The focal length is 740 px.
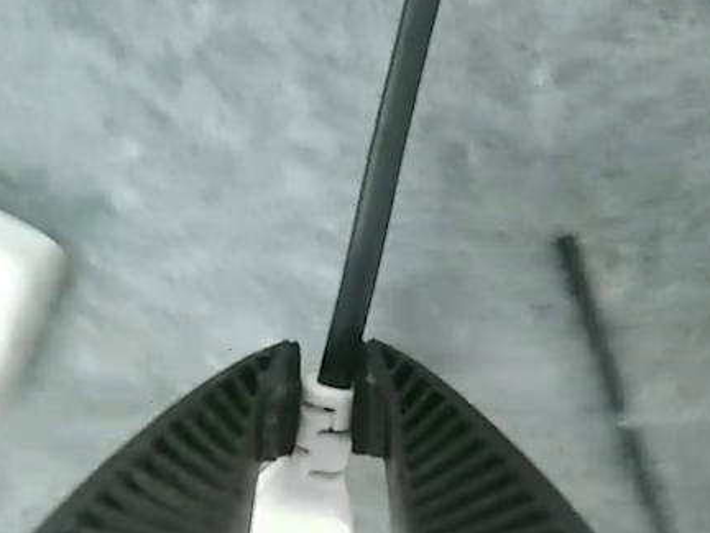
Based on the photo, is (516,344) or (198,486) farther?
(516,344)

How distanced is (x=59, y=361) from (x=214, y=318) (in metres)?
0.036

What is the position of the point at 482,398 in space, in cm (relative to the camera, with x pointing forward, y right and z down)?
(17.7, 3.1, 3.2)

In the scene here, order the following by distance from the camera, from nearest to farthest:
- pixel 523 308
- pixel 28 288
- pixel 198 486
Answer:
pixel 198 486 < pixel 28 288 < pixel 523 308

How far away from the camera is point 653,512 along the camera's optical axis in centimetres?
18.3

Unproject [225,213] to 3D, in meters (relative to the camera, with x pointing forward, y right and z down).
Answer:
(0.169, -0.029, -0.012)

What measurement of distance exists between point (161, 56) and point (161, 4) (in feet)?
0.036

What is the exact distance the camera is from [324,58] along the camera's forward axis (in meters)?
0.164

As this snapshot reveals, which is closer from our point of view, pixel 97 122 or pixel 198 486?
pixel 198 486

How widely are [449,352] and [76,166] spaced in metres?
0.095

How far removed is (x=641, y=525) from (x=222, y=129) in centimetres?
13.9

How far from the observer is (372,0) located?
0.533ft

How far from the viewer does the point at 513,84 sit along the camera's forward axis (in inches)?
6.56

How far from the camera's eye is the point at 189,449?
10.2 cm

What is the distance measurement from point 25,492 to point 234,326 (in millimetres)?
63

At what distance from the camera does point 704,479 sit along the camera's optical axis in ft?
0.597

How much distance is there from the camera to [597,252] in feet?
0.569

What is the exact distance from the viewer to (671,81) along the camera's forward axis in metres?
0.168

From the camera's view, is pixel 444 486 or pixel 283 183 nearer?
pixel 444 486

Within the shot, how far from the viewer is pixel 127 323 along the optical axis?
0.172m

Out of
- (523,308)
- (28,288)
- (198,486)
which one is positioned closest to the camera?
(198,486)

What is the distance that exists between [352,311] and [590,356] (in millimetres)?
73

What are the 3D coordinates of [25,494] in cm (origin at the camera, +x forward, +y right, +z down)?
(17.8, -7.7, 5.3)
